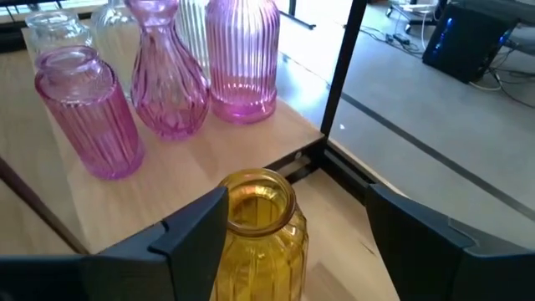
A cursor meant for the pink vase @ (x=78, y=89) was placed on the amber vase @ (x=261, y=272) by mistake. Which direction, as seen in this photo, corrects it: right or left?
left
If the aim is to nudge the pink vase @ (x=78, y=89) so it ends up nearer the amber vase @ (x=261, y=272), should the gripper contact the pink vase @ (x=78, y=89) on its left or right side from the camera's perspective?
left
